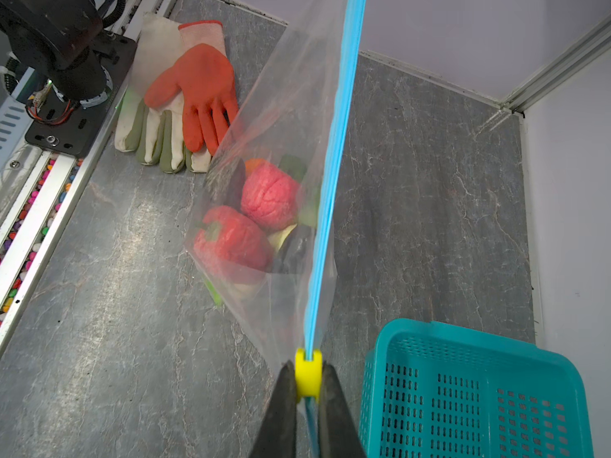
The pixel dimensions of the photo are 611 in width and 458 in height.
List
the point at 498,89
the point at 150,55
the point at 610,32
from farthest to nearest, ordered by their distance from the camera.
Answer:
the point at 498,89 > the point at 610,32 > the point at 150,55

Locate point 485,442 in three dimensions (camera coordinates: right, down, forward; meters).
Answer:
(0.247, 0.274, 0.391)

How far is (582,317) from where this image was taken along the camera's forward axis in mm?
438

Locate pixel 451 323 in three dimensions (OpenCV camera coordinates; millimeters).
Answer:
(222, 134, 431)

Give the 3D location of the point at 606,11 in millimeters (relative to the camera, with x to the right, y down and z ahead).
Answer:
(497, -337, 457)

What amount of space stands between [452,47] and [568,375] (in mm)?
557

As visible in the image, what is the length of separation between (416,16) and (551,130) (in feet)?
1.109

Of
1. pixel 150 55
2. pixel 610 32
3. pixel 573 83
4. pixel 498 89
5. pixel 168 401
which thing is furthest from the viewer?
pixel 498 89

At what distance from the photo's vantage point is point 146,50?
430 millimetres

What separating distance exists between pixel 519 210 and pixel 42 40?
28.60 inches

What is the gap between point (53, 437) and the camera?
0.296m

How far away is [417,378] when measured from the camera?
39.3 cm

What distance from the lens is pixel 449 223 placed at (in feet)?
1.573

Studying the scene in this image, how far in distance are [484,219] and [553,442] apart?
0.987 ft

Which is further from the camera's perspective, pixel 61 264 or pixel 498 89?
pixel 498 89

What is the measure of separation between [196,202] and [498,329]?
0.496 m

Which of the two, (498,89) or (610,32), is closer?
(610,32)

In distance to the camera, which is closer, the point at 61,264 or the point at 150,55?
the point at 61,264

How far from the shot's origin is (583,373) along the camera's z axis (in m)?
0.421

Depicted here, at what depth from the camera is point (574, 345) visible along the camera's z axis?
43.8cm

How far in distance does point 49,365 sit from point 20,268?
114 mm

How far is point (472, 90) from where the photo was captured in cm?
63.5

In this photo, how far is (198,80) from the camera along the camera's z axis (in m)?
0.414
